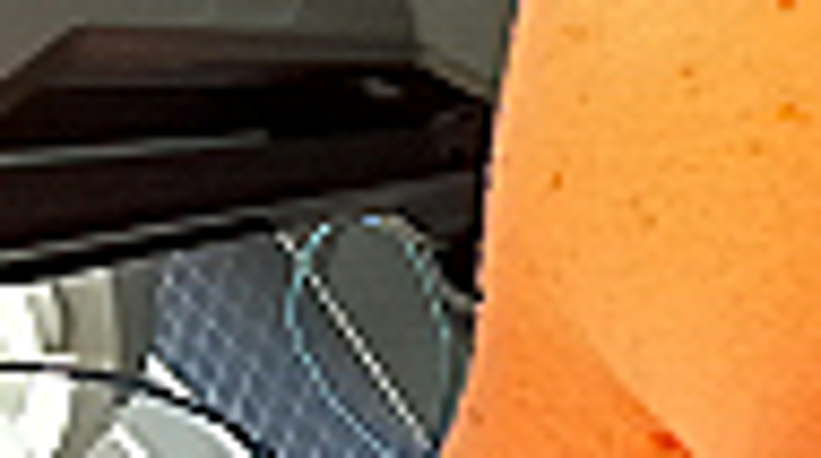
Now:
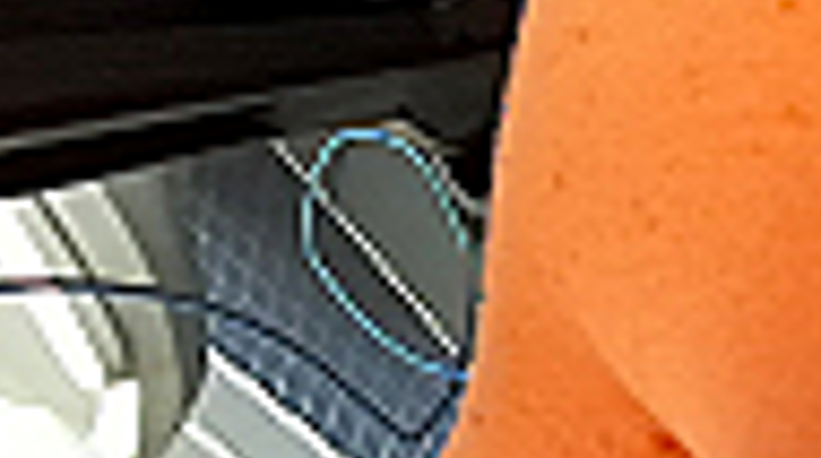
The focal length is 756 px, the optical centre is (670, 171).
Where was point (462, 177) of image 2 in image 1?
[452, 273]
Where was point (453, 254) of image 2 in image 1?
[436, 348]
